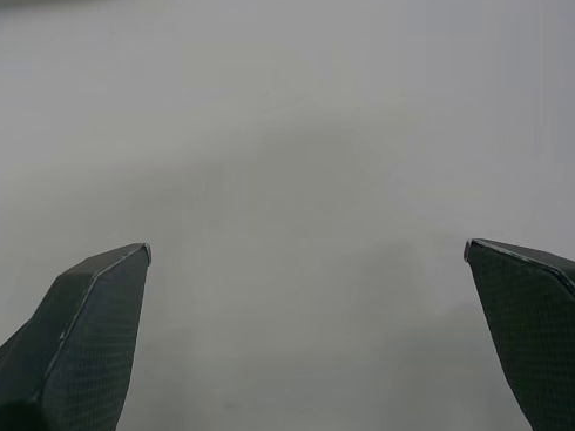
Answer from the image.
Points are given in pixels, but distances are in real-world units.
Prompt: Kindly provide the distance between the point at (367, 406) and the point at (336, 290).
Response: 2.8 centimetres

Prompt: With the point at (573, 428) as zero, what's the depth of the point at (367, 406)?
Response: 2.6 centimetres

Prompt: Estimate the camera's range to the point at (336, 290).
Response: 11.3 centimetres

Prompt: depth from camera for the point at (572, 383)
Response: 7.0 centimetres

Prompt: Quick one: depth of the point at (92, 384)?
Response: 6.5 centimetres

Prompt: I'd like to know the distance between the point at (573, 428) and the point at (129, 304).
Response: 7.4 centimetres

